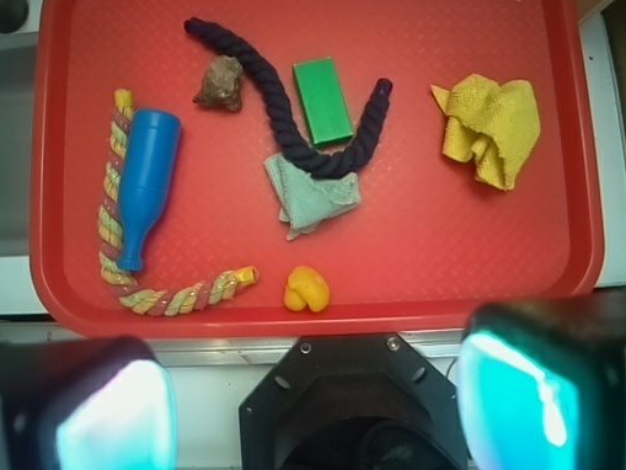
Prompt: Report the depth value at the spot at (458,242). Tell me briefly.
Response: Somewhere near 0.290 m.

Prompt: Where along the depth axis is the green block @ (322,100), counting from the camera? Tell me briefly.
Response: About 0.284 m from the camera.

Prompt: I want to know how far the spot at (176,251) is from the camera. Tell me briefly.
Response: It's 0.286 m away.

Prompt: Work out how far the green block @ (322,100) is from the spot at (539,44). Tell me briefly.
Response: 0.178 m or so.

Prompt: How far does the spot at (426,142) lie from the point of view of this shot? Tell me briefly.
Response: The depth is 0.293 m.

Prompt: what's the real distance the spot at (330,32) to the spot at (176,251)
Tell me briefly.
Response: Close to 0.196 m.

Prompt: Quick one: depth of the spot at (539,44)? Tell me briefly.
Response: I'd say 0.298 m.

